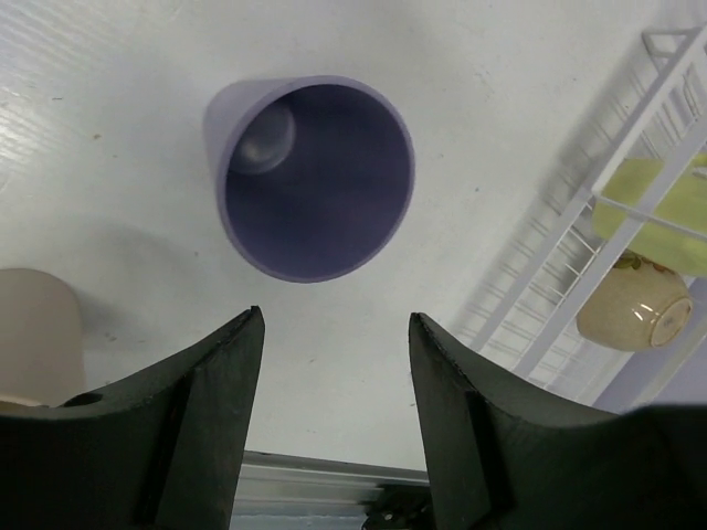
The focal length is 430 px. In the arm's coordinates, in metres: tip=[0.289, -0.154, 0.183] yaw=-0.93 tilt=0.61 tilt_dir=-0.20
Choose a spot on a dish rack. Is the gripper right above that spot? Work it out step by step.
Dish rack: pixel (519, 320)
Going straight down, the gripper lands at: (275, 247)
Gap right in the image ~ 0.314 m
Gap up in the image ~ -0.205 m
Image right, in the arm's axes = (cos(yaw), sin(yaw)) = (cos(-0.93), sin(-0.93)) = (0.598, -0.802)
Image up, in the arm's axes = (-sin(yaw), cos(yaw)) = (0.802, 0.598)
Move = gap right * image right + gap up * image up = 0.314 * (0.598, -0.802) + (-0.205) * (0.802, 0.598) = (0.023, -0.374) m
New position = tip + move = (0.289, -0.154) + (0.023, -0.374) = (0.312, -0.528) m
Distance to move = sqrt(0.023**2 + (-0.374)**2) = 0.375 m
Lined up (within 0.02 m)? 0.375 >= 0.02, so no
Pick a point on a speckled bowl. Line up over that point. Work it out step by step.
Speckled bowl: pixel (639, 308)
Going straight down, the gripper lands at: (275, 247)
Gap right in the image ~ 0.359 m
Gap up in the image ~ -0.146 m
Image right, in the arm's axes = (cos(yaw), sin(yaw)) = (cos(-0.93), sin(-0.93)) = (0.598, -0.802)
Image up, in the arm's axes = (-sin(yaw), cos(yaw)) = (0.802, 0.598)
Move = gap right * image right + gap up * image up = 0.359 * (0.598, -0.802) + (-0.146) * (0.802, 0.598) = (0.098, -0.375) m
New position = tip + move = (0.289, -0.154) + (0.098, -0.375) = (0.387, -0.529) m
Distance to move = sqrt(0.098**2 + (-0.375)**2) = 0.388 m
Lined up already (within 0.02 m)? 0.388 >= 0.02, so no
